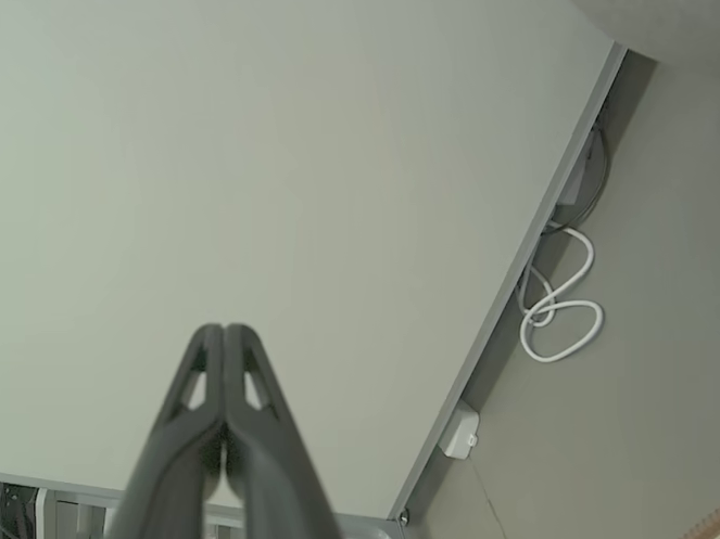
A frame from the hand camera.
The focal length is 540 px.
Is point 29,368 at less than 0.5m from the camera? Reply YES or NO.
NO
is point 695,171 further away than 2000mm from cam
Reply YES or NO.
NO
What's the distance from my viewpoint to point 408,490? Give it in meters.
~1.022m
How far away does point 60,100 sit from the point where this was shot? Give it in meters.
~0.603m
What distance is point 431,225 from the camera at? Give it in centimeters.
~78.9cm
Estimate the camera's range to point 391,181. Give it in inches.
~29.5in
